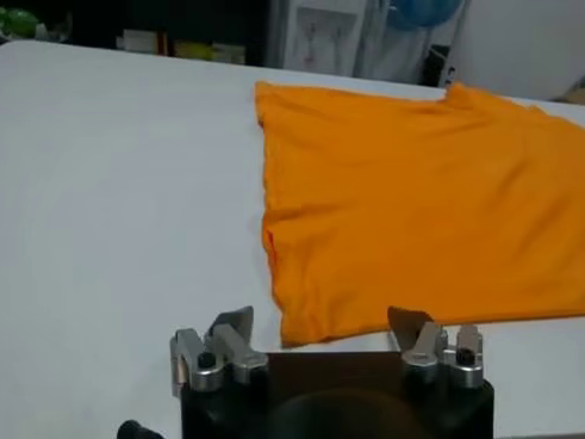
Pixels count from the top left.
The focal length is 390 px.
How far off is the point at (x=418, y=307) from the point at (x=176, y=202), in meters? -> around 0.197 meters
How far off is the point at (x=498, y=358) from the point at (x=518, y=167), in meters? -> around 0.306 meters
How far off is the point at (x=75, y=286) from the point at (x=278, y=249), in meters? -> around 0.125 meters
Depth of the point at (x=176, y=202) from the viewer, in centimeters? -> around 31.3 centimeters
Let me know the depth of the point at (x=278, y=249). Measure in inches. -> around 10.7 inches
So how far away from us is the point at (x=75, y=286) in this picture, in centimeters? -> around 23.0 centimeters
